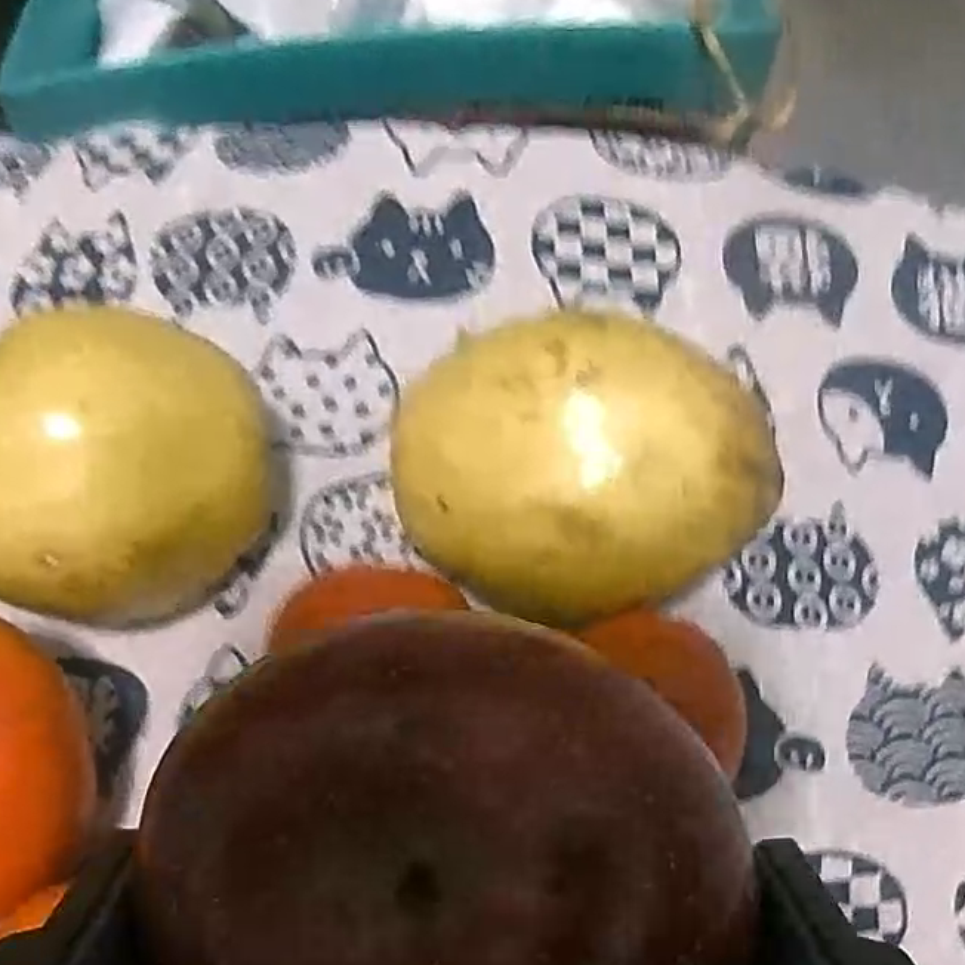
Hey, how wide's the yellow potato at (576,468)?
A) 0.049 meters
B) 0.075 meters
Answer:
B
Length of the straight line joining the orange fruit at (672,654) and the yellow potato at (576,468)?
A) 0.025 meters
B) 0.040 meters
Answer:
B
